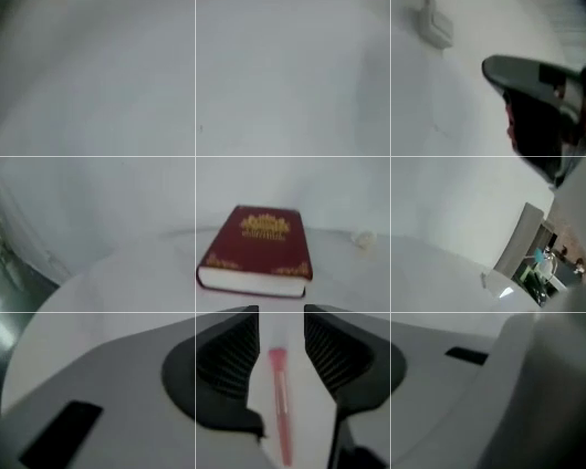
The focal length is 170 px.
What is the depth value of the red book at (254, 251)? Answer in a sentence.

I'd say 0.245 m.

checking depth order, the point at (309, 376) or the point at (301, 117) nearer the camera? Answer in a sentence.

I'd say the point at (309, 376).

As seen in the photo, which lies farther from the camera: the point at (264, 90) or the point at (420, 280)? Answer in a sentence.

The point at (420, 280), it's more distant.

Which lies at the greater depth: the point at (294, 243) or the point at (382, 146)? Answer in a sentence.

The farther one is the point at (382, 146).

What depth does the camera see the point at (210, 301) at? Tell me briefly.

About 0.216 m.

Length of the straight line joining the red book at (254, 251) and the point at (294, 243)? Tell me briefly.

Roughly 0.068 m in a straight line.

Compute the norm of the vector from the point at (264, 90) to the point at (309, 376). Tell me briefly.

~0.458 m

